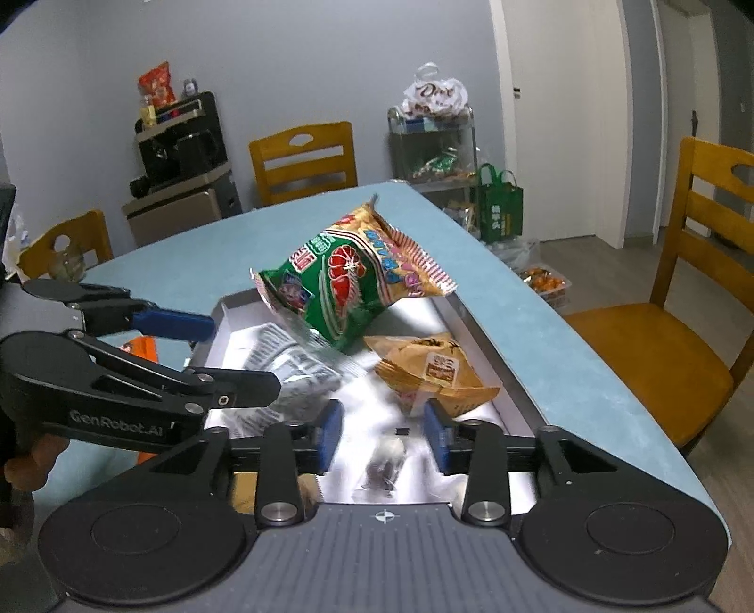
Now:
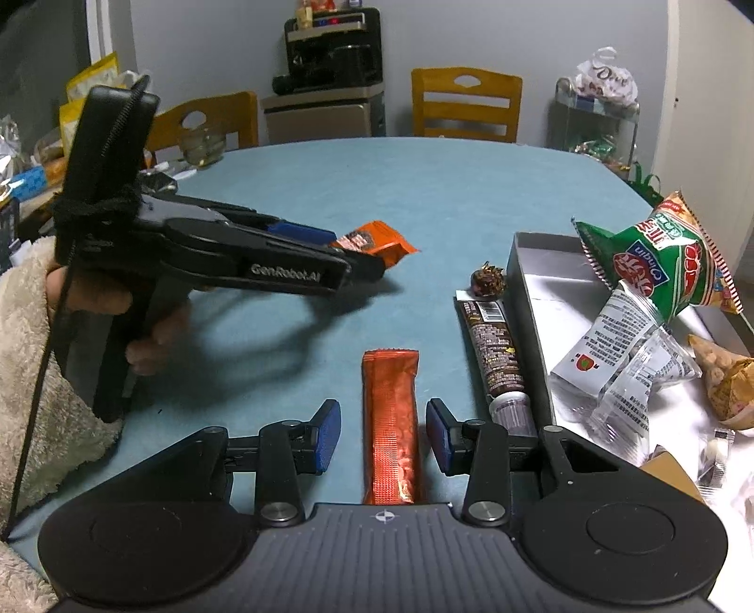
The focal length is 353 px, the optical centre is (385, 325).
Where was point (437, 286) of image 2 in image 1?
[177, 361]
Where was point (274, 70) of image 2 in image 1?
[131, 173]
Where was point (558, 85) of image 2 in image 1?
[389, 115]
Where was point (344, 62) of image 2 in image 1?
[187, 152]
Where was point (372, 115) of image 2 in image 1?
[218, 198]
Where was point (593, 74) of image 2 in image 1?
[417, 94]
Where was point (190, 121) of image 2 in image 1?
[59, 244]
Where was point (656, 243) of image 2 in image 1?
[299, 267]
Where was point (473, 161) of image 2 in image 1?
[265, 227]
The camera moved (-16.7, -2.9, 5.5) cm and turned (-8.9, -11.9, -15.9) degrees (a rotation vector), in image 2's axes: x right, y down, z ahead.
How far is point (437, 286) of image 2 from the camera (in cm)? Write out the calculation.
In image 1: (177, 361)
Lens distortion: too large to triangulate
Depth by eye ~ 26.6 cm
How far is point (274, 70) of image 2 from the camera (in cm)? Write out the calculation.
In image 1: (131, 173)
Lens distortion: too large to triangulate
Depth by eye ~ 126.9 cm
